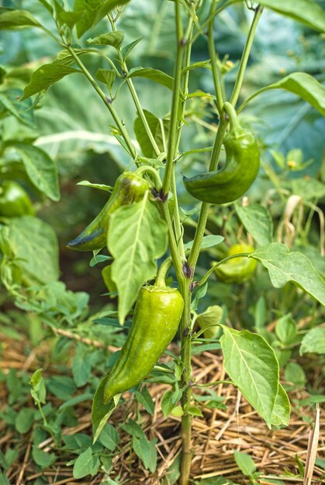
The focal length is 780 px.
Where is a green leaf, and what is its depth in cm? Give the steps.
Location: (134, 249)
Opposite edges: (122, 324), (145, 197)
Size in pixels = √((145 − 122)² + (324 − 197)²) = 129 px
Real size ≈ 9.7 cm
Depth = focal length × real size ÷ size in pixels = 780 × 9.7 ÷ 129 = 58.7 cm
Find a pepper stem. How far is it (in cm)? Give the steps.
Location: (233, 118)
Opposite edges: (226, 101), (239, 135)
Size in pixels = √((239 − 226)² + (135 − 101)²) = 36 px
Real size ≈ 2.8 cm
Depth = focal length × real size ÷ size in pixels = 780 × 2.8 ÷ 36 = 60.7 cm
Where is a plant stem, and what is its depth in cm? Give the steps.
Location: (205, 204)
Opposite edges: (191, 270), (223, 118)
Size in pixels = √((223 − 191)² + (270 − 118)²) = 155 px
Real size ≈ 13.8 cm
Depth = focal length × real size ÷ size in pixels = 780 × 13.8 ÷ 155 = 69.4 cm
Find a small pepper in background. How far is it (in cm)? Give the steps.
Location: (232, 169)
Opposite edges: (209, 202), (250, 132)
Size in pixels = √((250 − 209)² + (202 − 132)²) = 81 px
Real size ≈ 6.4 cm
Depth = focal length × real size ÷ size in pixels = 780 × 6.4 ÷ 81 = 61.6 cm
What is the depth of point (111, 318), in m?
0.767
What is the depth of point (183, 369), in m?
0.728
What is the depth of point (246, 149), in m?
0.608
